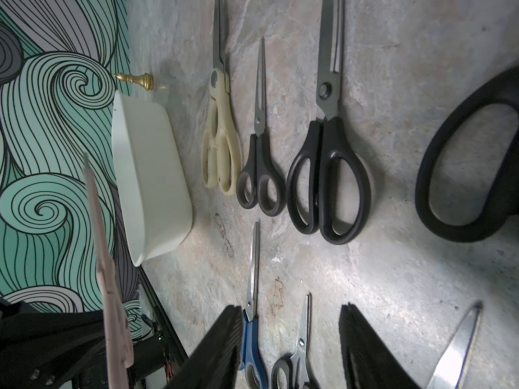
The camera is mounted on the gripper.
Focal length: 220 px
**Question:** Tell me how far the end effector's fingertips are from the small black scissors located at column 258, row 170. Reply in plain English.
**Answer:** The small black scissors located at column 258, row 170 is 11.8 cm away.

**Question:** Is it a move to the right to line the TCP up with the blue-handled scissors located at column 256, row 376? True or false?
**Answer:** false

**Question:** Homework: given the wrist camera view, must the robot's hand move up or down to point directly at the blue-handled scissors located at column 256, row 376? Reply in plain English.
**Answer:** Down, toward the blue-handled scissors located at column 256, row 376.

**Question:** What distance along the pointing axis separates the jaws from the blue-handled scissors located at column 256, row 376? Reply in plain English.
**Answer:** 6.1 cm forward.

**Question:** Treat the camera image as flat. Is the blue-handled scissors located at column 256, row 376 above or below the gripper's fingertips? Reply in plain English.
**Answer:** The blue-handled scissors located at column 256, row 376 appears below the gripper's fingertips in the camera image.

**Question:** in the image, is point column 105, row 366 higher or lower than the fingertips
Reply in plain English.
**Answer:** Point column 105, row 366 is lower in the image.

